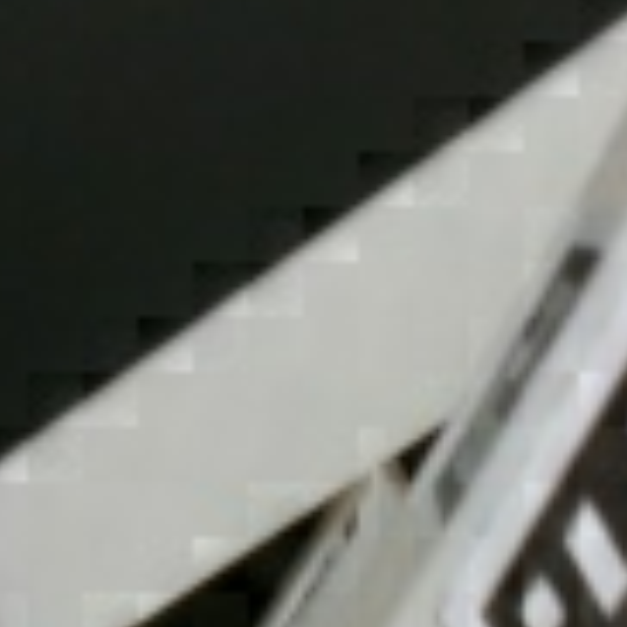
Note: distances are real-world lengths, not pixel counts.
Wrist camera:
direct distance pixel (547, 506)–pixel (485, 223): 4.1 cm
lens-to-pixel (51, 465) distance: 16.1 cm
depth offset pixel (72, 10) relative to pixel (168, 423): 2.9 cm
